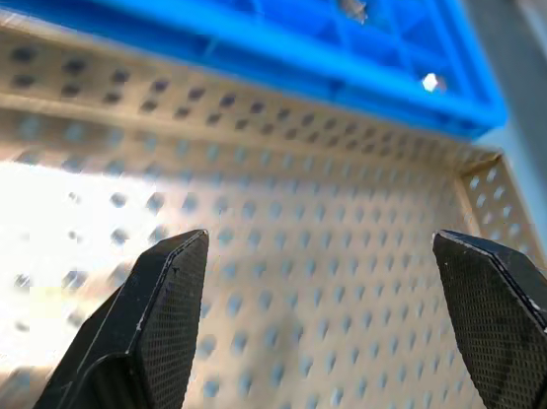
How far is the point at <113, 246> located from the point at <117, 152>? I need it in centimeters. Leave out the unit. 3.9
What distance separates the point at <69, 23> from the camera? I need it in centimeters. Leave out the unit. 11.9
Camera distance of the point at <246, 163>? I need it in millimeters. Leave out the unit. 190
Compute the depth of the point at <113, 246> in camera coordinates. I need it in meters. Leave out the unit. 0.141
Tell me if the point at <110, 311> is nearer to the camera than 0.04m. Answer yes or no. No
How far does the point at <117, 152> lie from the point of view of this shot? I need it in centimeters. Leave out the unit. 15.6
